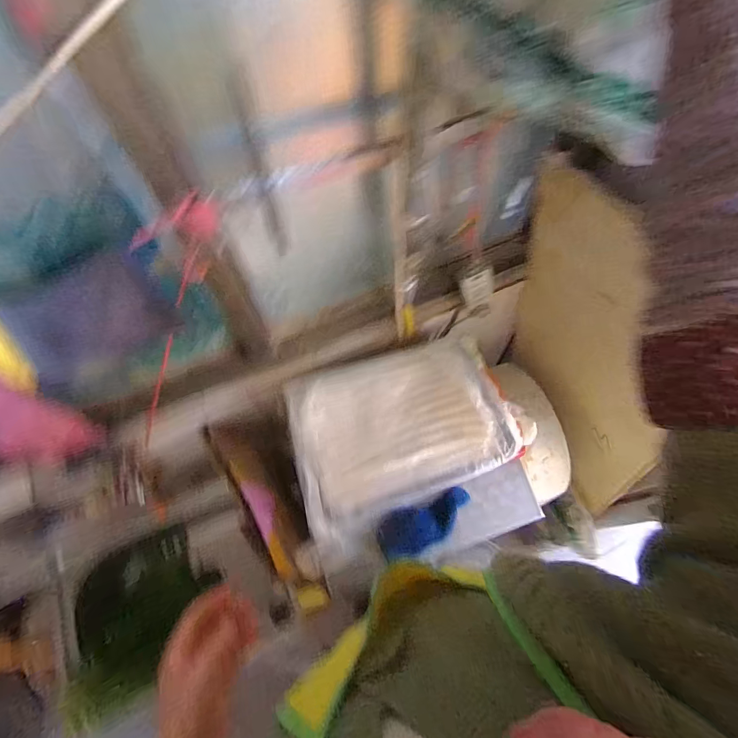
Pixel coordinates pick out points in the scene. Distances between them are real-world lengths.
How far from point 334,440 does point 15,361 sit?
1.572 ft

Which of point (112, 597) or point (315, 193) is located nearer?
point (315, 193)

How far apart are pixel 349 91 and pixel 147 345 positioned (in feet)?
1.747

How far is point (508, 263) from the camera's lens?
948 millimetres

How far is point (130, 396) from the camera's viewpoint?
80.8 centimetres

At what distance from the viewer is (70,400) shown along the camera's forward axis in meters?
0.744

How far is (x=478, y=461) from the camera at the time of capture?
0.733 metres

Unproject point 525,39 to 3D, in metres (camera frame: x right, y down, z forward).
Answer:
(0.131, -0.276, 0.343)

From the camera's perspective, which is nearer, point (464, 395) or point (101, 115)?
point (101, 115)

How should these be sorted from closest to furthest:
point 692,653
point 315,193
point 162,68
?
point 692,653 → point 162,68 → point 315,193

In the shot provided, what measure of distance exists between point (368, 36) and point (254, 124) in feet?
0.594

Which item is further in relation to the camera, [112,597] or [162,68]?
[112,597]

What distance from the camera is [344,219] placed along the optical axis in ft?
2.362

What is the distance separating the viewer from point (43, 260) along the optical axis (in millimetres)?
533

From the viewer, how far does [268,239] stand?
69.3 cm

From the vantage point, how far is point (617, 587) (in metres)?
0.254

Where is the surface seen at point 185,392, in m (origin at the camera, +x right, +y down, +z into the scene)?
(-0.386, 0.050, 0.862)

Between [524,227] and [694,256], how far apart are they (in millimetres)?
717

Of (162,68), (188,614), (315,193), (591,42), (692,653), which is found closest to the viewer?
(692,653)

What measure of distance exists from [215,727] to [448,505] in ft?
1.529

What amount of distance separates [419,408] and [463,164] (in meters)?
0.426

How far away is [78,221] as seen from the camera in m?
0.505

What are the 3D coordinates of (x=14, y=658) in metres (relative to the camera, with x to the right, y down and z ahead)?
(-0.843, 0.686, 0.972)
